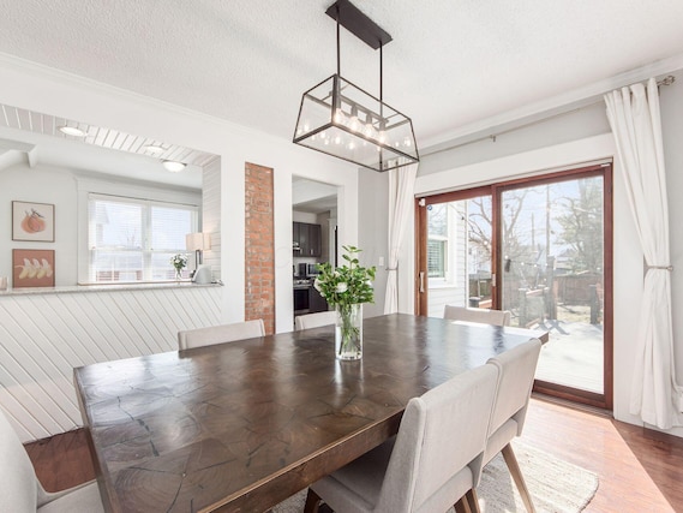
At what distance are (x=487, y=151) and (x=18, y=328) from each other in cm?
430

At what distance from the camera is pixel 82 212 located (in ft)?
15.8

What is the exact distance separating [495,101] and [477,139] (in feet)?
1.76

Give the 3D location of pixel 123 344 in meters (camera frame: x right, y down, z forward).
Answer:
(-1.79, 0.72, 2.55)

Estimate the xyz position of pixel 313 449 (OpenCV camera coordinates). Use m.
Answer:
(-0.07, 0.48, 0.81)

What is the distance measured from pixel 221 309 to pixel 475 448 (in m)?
2.64

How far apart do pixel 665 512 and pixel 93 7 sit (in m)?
4.06

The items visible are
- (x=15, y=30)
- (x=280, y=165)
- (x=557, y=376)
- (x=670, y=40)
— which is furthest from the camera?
(x=280, y=165)

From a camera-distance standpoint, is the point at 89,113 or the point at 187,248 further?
the point at 187,248

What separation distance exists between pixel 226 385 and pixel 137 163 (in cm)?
437

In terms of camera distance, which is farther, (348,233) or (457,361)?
(348,233)

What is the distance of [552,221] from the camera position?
127 inches

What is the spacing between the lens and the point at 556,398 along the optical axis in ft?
10.1

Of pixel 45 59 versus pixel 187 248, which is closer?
pixel 45 59

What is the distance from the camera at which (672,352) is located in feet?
8.08

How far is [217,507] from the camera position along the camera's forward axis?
601mm

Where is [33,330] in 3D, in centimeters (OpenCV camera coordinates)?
(-217, 52, 217)

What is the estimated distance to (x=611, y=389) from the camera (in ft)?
9.17

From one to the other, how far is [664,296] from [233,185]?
371 centimetres

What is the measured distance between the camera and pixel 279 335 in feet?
6.49

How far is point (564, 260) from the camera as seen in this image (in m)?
3.15

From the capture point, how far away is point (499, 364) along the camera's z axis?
1186 millimetres

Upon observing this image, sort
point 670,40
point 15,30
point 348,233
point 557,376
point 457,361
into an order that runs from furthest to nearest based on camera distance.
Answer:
1. point 348,233
2. point 557,376
3. point 670,40
4. point 15,30
5. point 457,361
